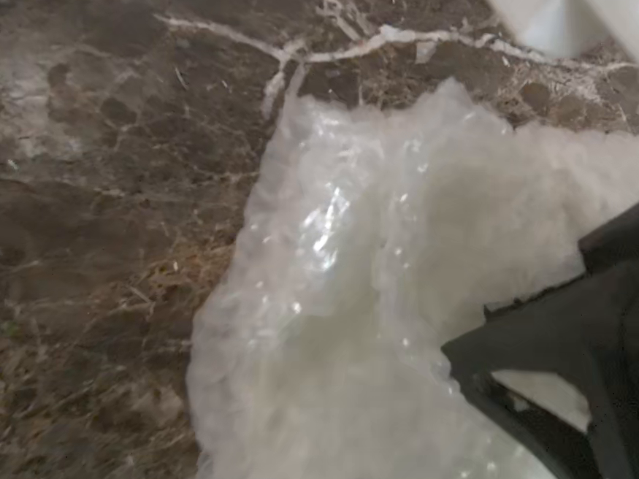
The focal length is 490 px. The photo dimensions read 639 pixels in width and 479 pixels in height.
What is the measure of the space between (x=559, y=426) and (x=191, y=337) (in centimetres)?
12.1

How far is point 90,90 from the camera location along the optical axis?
0.615 feet

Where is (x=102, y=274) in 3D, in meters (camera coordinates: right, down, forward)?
(-0.066, 0.011, 0.179)

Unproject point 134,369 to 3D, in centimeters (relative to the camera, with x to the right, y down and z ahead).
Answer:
(-5.6, 3.9, 17.5)

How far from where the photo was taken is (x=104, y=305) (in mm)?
177

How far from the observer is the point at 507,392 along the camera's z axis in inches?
5.16

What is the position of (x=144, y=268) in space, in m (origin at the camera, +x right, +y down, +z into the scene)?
(-0.055, 0.009, 0.181)

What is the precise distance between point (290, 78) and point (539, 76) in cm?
11.9

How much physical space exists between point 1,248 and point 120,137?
0.152 feet

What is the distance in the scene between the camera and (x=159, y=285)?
0.592 ft

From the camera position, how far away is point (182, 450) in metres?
0.174

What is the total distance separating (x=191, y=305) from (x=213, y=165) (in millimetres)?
47

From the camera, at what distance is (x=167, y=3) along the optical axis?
0.197 meters

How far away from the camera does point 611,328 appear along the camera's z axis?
0.072 metres

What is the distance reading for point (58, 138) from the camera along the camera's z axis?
7.22 inches

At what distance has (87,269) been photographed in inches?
7.02

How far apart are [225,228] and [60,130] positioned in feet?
0.191

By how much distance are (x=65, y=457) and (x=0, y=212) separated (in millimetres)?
73
